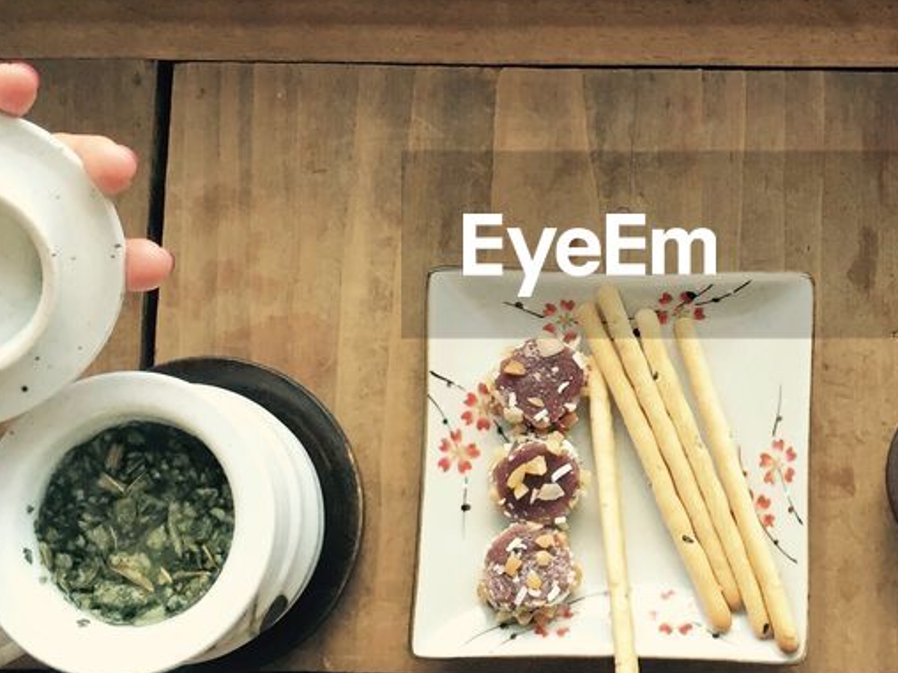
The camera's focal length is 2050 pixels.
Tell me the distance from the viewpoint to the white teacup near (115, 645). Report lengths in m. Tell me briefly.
Approximately 0.609 m.
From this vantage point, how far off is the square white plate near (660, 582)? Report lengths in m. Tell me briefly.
Maybe 0.689 m.
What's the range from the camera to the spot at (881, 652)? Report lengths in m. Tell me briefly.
It's roughly 0.692 m from the lens.
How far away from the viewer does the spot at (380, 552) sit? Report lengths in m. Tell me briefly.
I'd say 0.697 m.
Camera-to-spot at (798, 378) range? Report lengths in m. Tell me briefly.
About 0.693 m.
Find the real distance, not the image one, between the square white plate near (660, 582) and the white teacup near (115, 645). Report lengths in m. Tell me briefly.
About 0.178 m apart.
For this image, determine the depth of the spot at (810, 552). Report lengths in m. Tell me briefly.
The depth is 0.696 m.
